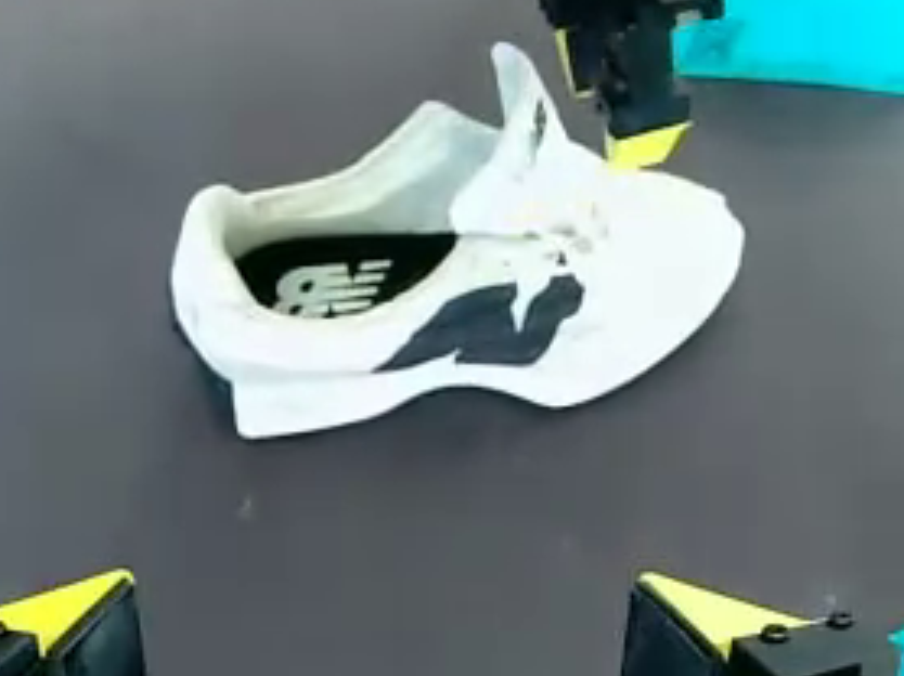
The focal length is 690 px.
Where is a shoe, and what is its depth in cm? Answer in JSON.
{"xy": [456, 287], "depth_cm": 26.9}
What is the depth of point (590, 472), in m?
0.321
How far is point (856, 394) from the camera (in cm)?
33.4
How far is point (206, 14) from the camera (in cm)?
50.4
